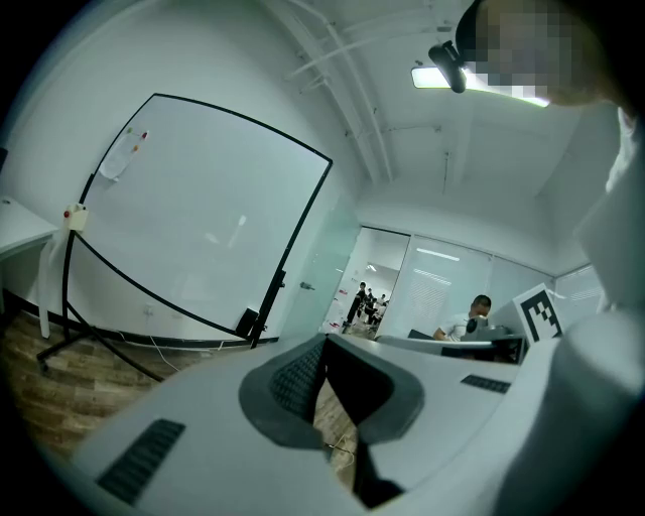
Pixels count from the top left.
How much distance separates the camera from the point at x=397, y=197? The point at x=397, y=197 sits about 2.477 m away.
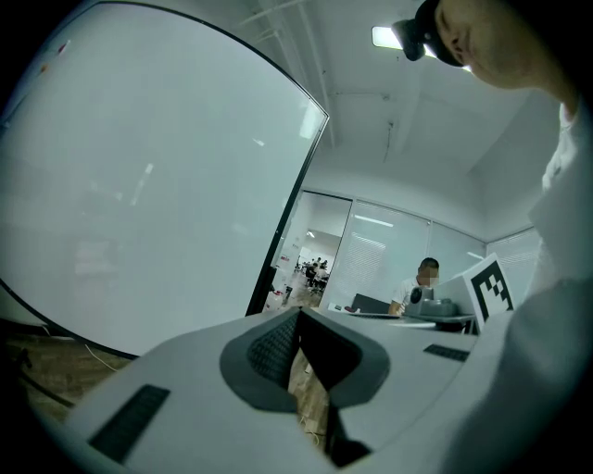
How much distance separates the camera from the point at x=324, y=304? The point at x=324, y=304 sits about 1.853 m away.
